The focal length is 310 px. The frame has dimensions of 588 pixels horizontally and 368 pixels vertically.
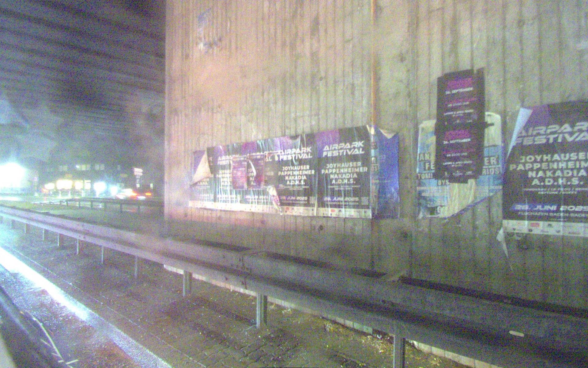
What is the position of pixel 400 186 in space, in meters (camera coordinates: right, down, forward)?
(0.95, 0.03, 2.62)

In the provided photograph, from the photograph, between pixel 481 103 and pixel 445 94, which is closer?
pixel 481 103

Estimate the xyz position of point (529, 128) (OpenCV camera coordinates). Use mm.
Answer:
(1604, -354, 2046)

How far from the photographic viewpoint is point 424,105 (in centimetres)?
248

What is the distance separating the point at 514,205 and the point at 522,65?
933 mm

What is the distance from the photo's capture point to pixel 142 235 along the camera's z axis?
877cm

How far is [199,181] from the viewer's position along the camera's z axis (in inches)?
172

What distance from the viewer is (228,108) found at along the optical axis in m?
4.03

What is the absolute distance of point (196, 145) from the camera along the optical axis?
4476 millimetres

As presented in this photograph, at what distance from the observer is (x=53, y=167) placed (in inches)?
2353

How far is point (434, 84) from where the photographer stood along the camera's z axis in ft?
8.01

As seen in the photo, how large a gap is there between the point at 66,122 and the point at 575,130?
20.6 metres

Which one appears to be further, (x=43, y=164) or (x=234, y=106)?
(x=43, y=164)

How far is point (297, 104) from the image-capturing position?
10.8ft

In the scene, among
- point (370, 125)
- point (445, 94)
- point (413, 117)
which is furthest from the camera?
point (370, 125)

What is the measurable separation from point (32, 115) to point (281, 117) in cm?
1718

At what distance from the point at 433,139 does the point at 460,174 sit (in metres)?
0.33

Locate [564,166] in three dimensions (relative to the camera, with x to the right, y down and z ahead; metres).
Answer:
(1.75, -0.10, 1.94)

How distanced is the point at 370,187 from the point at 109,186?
63386 mm

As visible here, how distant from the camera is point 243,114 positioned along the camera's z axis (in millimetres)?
3831

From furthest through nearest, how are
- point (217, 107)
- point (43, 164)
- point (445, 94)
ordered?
point (43, 164)
point (217, 107)
point (445, 94)

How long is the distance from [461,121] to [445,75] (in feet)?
1.21

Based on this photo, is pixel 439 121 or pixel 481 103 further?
pixel 439 121
